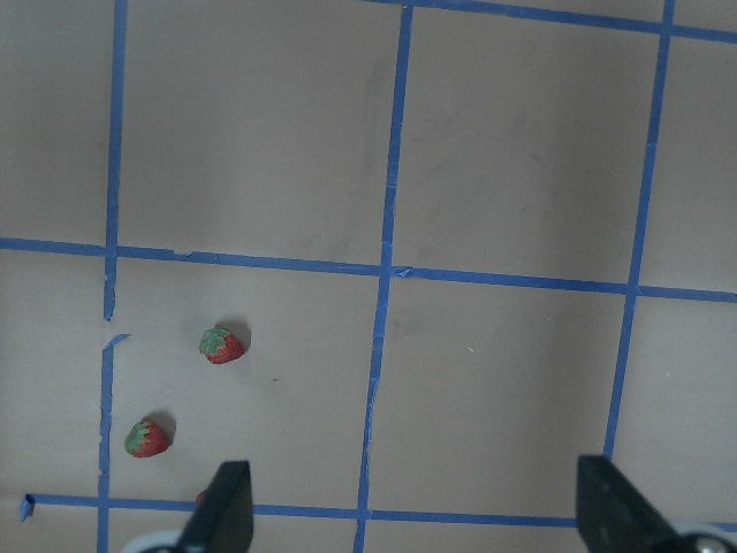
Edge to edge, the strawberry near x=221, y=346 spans 3.4 cm.
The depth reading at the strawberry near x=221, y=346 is 46.1 cm.
